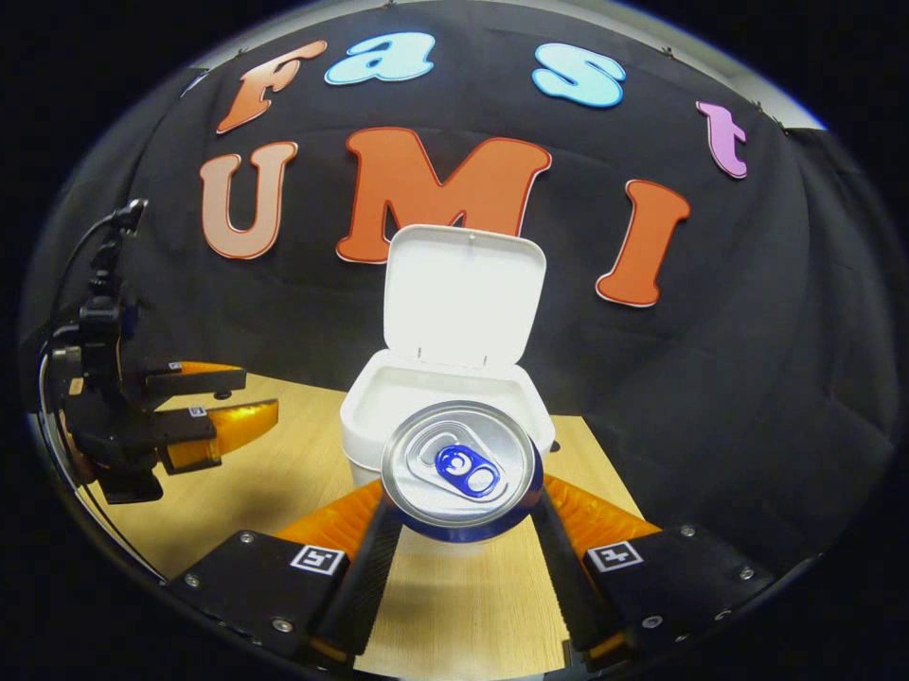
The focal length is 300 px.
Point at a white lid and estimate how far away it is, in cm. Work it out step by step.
Location: (465, 272)
Edge pixels: (386, 285), (535, 310)
Apparent size = √((535 - 386)² + (310 - 285)²) = 151 px
Actual size ≈ 18.5 cm
Depth = focal length × actual size / apparent size = 300 × 18.5 / 151 = 36.8 cm
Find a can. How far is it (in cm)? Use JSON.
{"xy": [461, 474], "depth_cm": 10.8}
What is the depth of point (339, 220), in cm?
45.3
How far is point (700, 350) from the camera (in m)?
0.55
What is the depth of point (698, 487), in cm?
57.0
